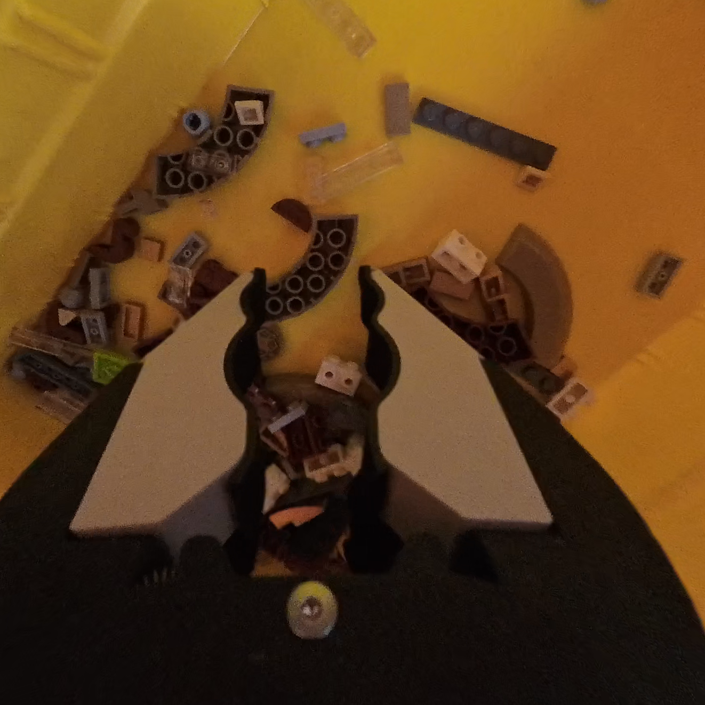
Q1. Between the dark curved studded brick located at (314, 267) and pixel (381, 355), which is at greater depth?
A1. The dark curved studded brick located at (314, 267) is further away.

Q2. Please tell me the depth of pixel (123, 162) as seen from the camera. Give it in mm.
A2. Approximately 132 mm.

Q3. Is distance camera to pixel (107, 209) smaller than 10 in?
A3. Yes.

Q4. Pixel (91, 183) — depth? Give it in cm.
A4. About 12.6 cm.

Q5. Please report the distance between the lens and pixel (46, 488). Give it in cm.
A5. The camera is 6.6 cm from pixel (46, 488).

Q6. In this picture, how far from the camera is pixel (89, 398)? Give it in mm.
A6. The camera is 173 mm from pixel (89, 398).

